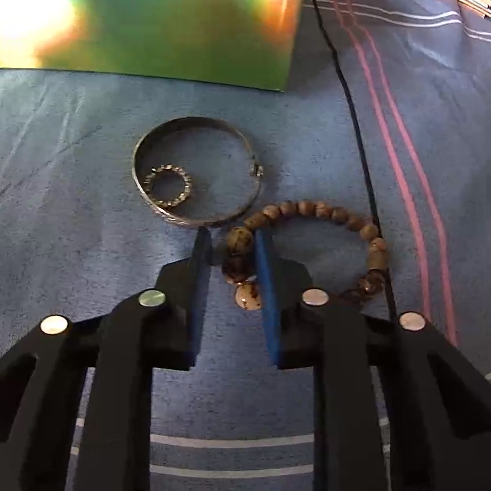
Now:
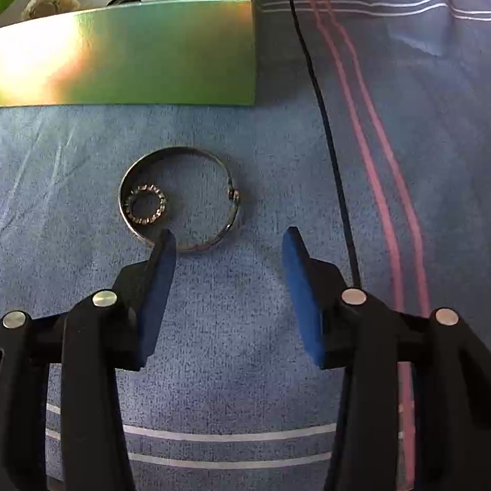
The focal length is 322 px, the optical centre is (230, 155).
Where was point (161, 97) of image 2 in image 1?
[186, 71]
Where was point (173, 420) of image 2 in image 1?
[193, 425]
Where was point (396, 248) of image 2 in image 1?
[422, 246]
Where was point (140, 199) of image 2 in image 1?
[160, 175]
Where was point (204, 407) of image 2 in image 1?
[228, 409]
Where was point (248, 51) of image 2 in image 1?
[290, 32]
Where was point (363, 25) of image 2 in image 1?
[383, 30]
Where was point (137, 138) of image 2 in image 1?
[156, 112]
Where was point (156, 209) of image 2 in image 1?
[178, 187]
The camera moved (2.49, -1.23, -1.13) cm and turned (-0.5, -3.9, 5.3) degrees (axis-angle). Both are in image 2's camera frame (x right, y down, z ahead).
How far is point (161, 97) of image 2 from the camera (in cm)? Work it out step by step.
Match in image 1: (186, 71)
Lens distortion: small
With the camera's turn undone = (186, 71) rotated by (0.5, 3.9, -5.3) degrees = (200, 72)
Disparity in x = 200 − 161 = 39 px
Pixels from centre = 200 − 230 = -30 px
Depth = (focal length × move right − pixels from centre × move ahead) / disparity = (322 × 2.49 − (-30) × (-1.13)) / 39 = (801.78 − 33.9) / 39 = 767.88 / 39 = 19.7 cm
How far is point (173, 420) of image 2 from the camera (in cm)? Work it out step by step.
Match in image 1: (193, 425)
Lens distortion: too large to triangulate
Depth ≈ 9.8 cm
